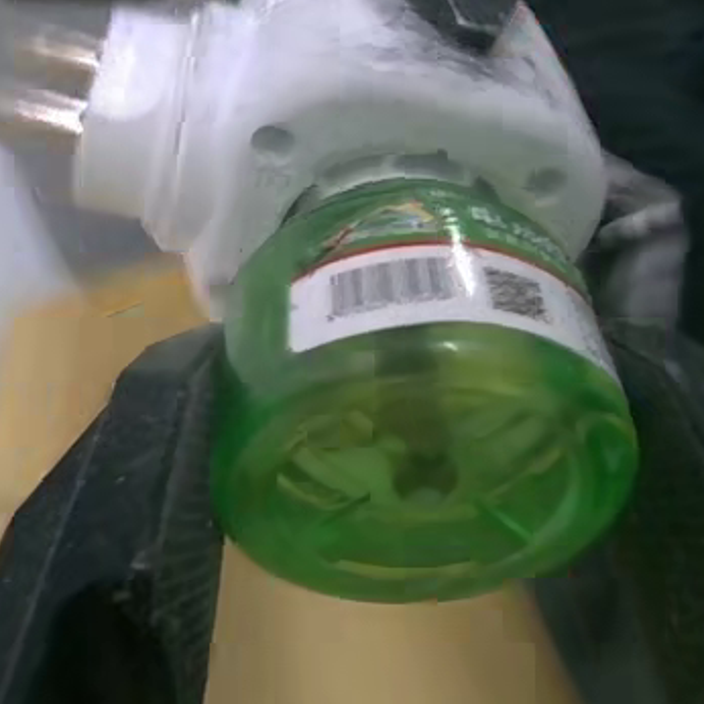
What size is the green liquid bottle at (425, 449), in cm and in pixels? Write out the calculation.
Actual span ~ 4.6 cm
Edges: (425, 182), (425, 599)
Span in the image = 599 - 182 = 417 px
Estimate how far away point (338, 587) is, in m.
0.087
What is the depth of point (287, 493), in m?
0.078
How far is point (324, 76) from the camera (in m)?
0.092
